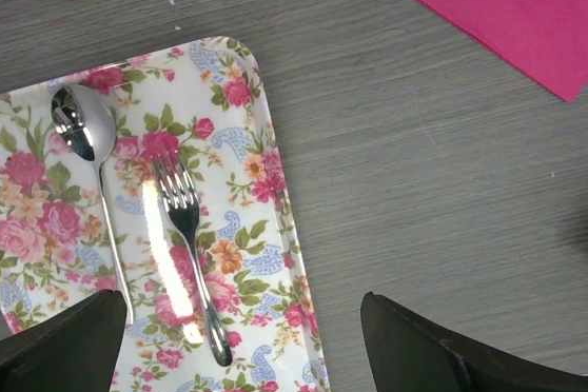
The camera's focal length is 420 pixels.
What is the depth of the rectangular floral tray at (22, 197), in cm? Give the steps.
True span: about 21.2 cm
Opposite edges: (0, 307), (294, 226)
Span in pixels = sqrt((294 - 0)^2 + (307 - 226)^2) = 305 px
Distance = focal length * true span / span in pixels = 420 * 21.2 / 305 = 29.2 cm
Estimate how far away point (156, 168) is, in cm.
27.0
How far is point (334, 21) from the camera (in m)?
0.25
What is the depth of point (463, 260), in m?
0.30
